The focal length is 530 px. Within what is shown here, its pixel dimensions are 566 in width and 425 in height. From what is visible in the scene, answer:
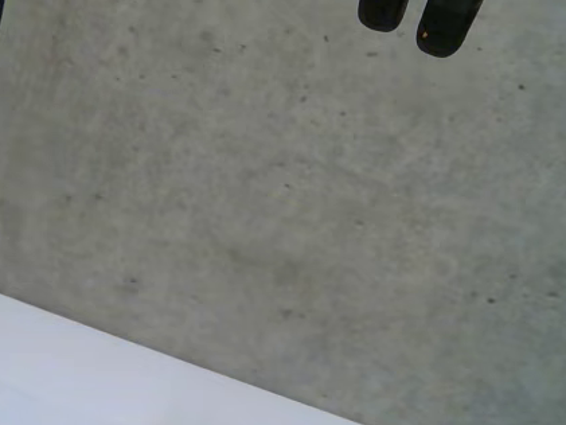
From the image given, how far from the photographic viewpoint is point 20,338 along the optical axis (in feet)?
2.04

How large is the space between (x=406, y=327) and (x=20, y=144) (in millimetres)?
546

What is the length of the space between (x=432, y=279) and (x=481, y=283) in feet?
0.20

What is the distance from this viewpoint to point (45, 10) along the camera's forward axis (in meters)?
0.61

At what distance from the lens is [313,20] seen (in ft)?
2.07

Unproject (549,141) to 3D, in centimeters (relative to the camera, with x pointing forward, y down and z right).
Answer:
(67.3, -8.7, 32.0)

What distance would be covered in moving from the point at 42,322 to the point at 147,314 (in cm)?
13.4

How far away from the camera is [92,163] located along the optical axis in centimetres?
64.9

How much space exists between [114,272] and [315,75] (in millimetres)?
357

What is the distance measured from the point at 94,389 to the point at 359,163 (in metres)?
0.41

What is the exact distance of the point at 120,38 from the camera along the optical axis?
0.62 m

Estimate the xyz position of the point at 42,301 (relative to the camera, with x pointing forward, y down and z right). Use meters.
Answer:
(0.682, 0.120, -0.319)

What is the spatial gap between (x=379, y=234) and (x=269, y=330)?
18.7 cm

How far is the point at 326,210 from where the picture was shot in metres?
0.68

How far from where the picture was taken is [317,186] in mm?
669

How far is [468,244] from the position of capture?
0.69m

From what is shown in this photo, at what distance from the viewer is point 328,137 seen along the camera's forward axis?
65.8 cm

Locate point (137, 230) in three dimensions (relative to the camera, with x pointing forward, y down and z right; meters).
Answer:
(0.669, 0.023, -0.186)
